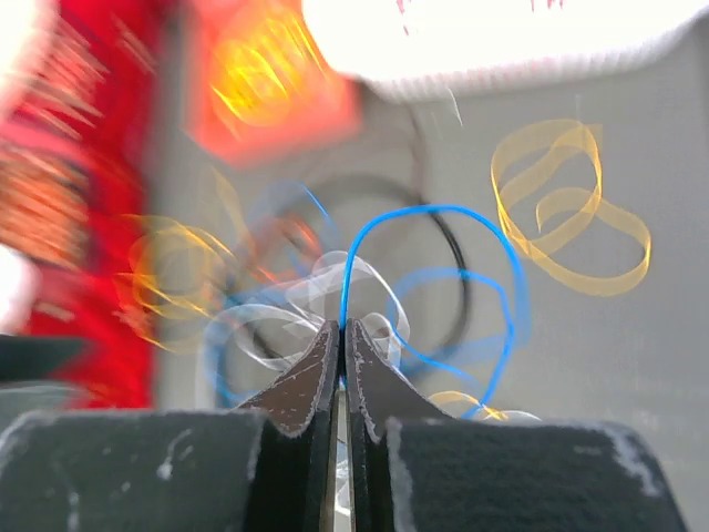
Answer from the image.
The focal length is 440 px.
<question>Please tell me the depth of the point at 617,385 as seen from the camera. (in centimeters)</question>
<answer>about 33.7 centimeters</answer>
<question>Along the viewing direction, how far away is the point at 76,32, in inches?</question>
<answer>about 19.6 inches</answer>
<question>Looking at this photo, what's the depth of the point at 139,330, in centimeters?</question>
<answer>about 50.2 centimeters</answer>
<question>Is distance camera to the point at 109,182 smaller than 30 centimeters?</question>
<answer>nope</answer>
